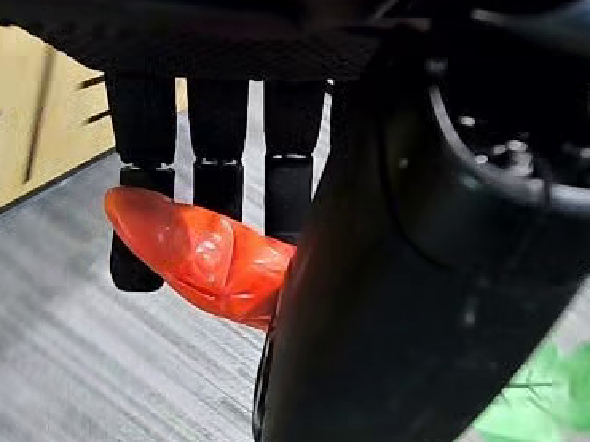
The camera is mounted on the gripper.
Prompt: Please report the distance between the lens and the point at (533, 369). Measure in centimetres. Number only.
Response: 130

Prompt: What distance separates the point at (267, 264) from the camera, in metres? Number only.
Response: 0.12

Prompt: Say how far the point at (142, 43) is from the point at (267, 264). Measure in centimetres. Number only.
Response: 6

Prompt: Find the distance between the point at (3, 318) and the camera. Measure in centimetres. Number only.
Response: 72

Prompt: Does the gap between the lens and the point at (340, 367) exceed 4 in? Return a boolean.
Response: false

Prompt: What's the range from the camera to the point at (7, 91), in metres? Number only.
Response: 0.62

